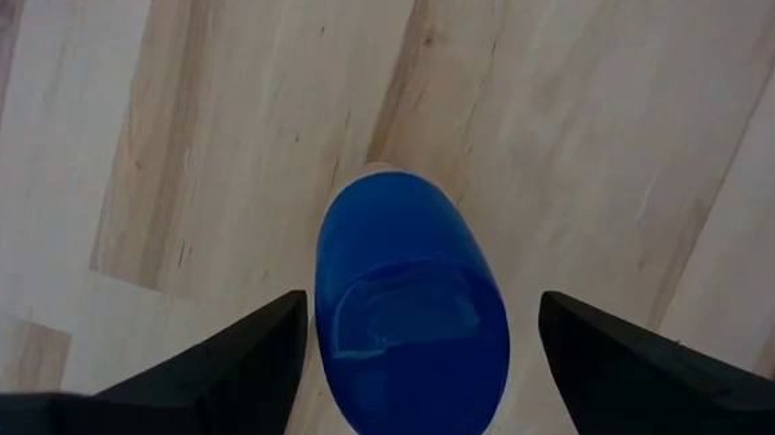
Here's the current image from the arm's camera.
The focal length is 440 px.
distance from fingertips to the blue-lidded bottle at column 410, row 335: 1.1 inches
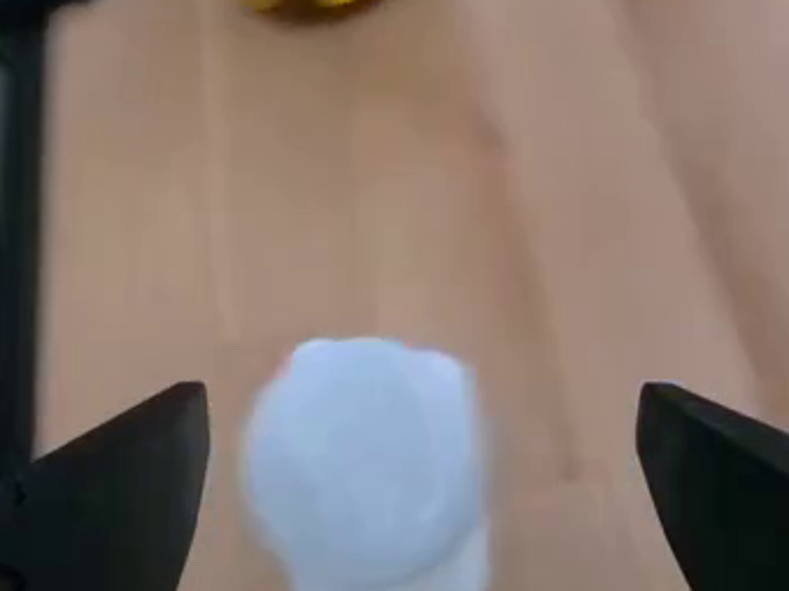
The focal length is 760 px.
distance from fingertips to the white cap: 0.7 inches
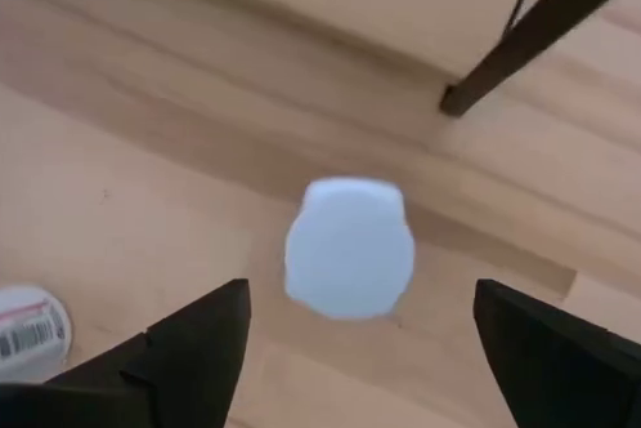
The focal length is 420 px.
distance from fingertips to the white-capped bottle at column 349, row 248: 0.8 inches
